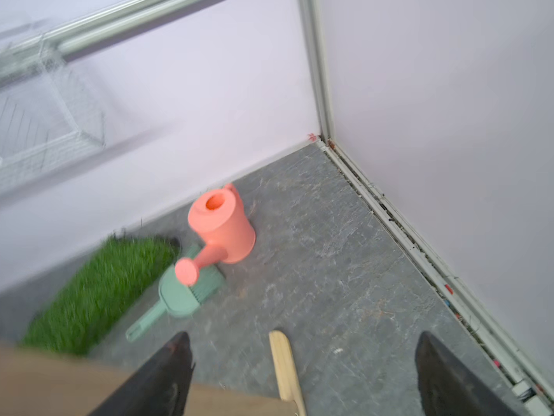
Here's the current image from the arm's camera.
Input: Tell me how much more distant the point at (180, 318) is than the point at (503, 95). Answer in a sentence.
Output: The depth of the point at (180, 318) minus the depth of the point at (503, 95) comes out to 10.9 inches.
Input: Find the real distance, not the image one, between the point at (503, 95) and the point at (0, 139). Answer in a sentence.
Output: The distance from the point at (503, 95) to the point at (0, 139) is 31.0 inches.
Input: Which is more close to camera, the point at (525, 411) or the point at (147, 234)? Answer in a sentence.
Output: Looking at the point at (525, 411) and the point at (147, 234), the camera sits closer to the point at (525, 411).
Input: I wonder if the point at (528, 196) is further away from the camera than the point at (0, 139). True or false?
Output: False.
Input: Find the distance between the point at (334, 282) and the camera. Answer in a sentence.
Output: The z-distance from the camera to the point at (334, 282) is 19.1 inches.
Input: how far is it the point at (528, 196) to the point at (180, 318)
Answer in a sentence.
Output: Measured point to point, the point at (528, 196) and the point at (180, 318) are 22.5 inches apart.
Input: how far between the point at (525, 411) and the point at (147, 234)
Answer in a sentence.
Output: Going straight from the point at (525, 411) to the point at (147, 234) covers 30.1 inches.
